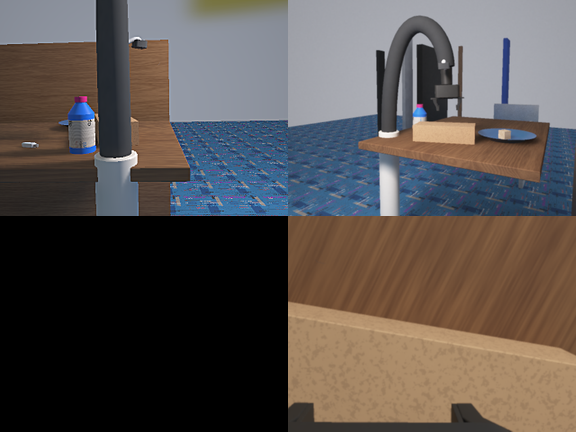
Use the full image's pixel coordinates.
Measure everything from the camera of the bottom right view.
**Is my end effector aligned on the box @ 402,372 inside 3 cm?
1) Yes 2) No**
1

**How far ahead of your fingertips is the box @ 402,372, counting only the way the gripper faces?
1) 6 cm 2) 49 cm 3) 24 cm 4) 12 cm**
1

